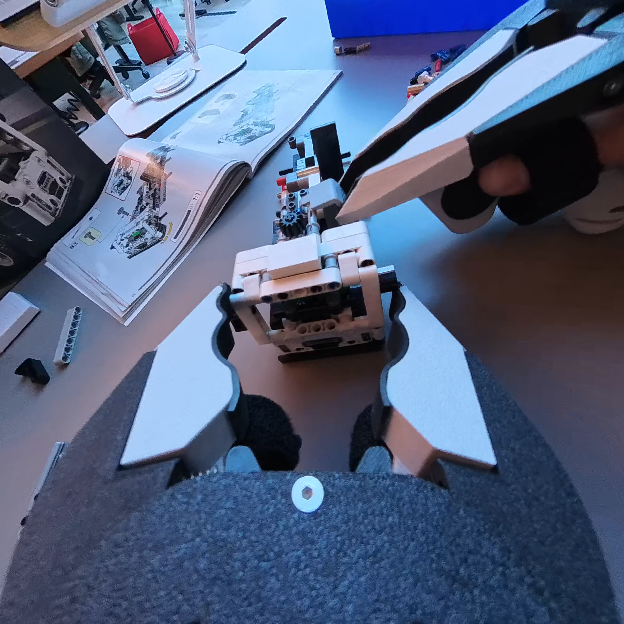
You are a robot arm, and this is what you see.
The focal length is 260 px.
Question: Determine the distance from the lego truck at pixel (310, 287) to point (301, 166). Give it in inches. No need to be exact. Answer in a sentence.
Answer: The distance of the lego truck at pixel (310, 287) from point (301, 166) is about 5 inches.

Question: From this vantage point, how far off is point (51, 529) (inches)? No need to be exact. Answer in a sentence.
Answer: From the lens, point (51, 529) is about 2 inches away.

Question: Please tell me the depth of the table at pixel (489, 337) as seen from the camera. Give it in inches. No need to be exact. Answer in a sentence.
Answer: From the lens, the table at pixel (489, 337) is about 6 inches away.

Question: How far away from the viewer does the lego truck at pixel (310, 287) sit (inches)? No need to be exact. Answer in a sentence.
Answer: The lego truck at pixel (310, 287) appears at a camera distance of 5 inches.

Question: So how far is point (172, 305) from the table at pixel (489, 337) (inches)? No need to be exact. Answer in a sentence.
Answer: The vector from point (172, 305) to the table at pixel (489, 337) has a length of 9 inches.

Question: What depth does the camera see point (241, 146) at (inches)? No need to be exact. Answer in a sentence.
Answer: Seen from the camera, point (241, 146) lies at a depth of 12 inches.

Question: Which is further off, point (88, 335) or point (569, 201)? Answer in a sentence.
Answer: Comparing how far point (88, 335) and point (569, 201) are from the camera, the farther is point (88, 335).

